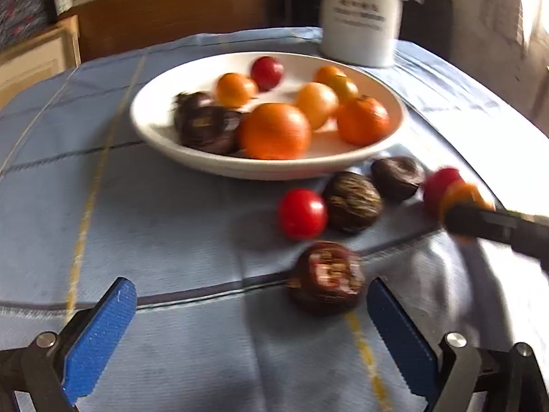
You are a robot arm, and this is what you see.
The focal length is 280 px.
In the image, to move the white plate at pixel x=151, y=111 to the dark brown fruit at pixel x=327, y=280, is the direction down or up? Answer: down
Compared with the tomato at pixel x=302, y=211, is the white plate at pixel x=151, y=111 on the right or the left in the picture? Answer: left
Taking the dark brown fruit at pixel x=327, y=280 as reference, does the white plate at pixel x=151, y=111 lie to the right or left of it in the picture? Answer: left
Is the dark brown fruit at pixel x=327, y=280 closer to the camera or farther from it than the white plate at pixel x=151, y=111? Answer: closer
Depth from the camera, the white plate at pixel x=151, y=111 as reference: is the tomato at pixel x=302, y=211 farther or closer? Answer: closer
Quick one: the tomato at pixel x=302, y=211 narrower than 10 mm? Write 1 for yes and 0 for no. Answer: 0
For the tomato at pixel x=302, y=211 to reach the white plate at pixel x=151, y=111, which vertical direction in the image does it need to move? Answer: up
